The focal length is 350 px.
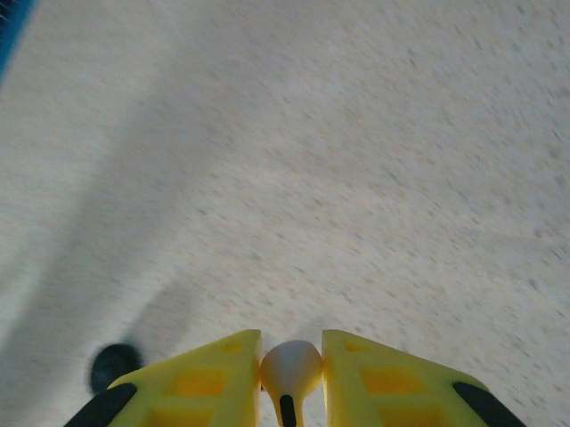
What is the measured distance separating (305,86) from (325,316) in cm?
19.7

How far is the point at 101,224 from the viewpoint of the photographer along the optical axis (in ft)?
1.20

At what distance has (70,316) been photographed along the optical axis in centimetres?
34.9

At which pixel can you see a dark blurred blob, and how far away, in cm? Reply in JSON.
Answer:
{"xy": [114, 366], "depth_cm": 29.1}

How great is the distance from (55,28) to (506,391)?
0.68 meters

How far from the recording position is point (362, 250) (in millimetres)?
254

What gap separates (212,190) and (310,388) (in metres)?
0.26

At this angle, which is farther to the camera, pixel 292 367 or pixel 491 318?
pixel 491 318

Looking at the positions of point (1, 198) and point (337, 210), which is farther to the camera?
point (1, 198)

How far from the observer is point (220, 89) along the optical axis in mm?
349

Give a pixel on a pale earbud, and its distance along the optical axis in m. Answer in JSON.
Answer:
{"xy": [290, 366], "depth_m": 0.082}

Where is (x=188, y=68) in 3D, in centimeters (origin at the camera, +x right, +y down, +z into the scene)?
(-10.6, -16.0, 37.5)

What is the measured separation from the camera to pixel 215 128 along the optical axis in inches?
13.30

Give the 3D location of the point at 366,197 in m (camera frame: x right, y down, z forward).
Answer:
(0.060, -0.015, 0.263)

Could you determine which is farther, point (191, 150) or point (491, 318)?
point (191, 150)

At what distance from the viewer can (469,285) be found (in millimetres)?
222

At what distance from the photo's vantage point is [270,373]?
8.3 centimetres

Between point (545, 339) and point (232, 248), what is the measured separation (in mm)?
223

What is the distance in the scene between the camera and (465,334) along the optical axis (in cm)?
21.6
